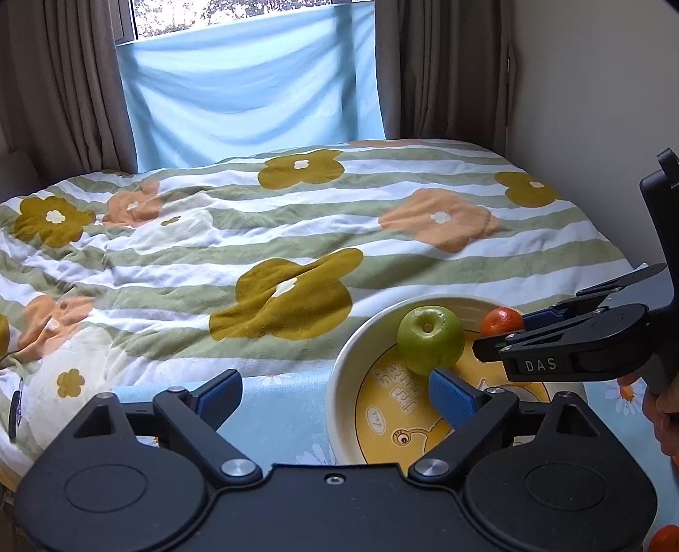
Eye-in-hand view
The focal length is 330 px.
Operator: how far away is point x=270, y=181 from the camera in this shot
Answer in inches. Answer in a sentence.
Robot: The depth of point x=270, y=181 is 36.8 inches.
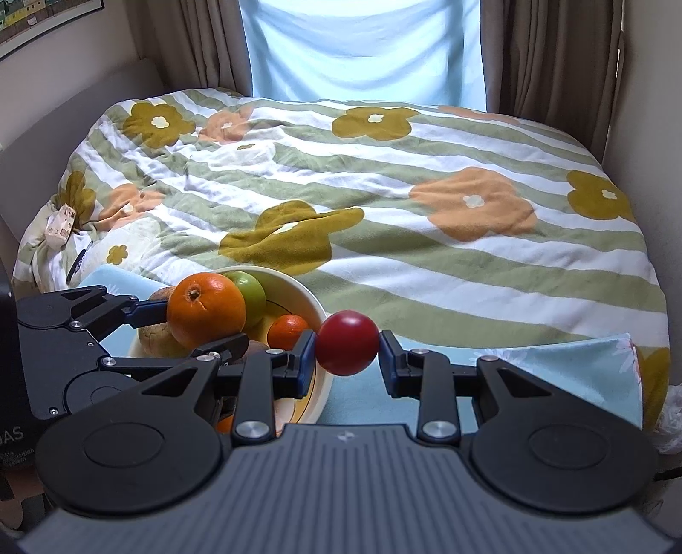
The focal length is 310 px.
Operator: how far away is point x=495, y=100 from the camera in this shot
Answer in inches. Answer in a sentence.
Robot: The depth of point x=495, y=100 is 42.5 inches.
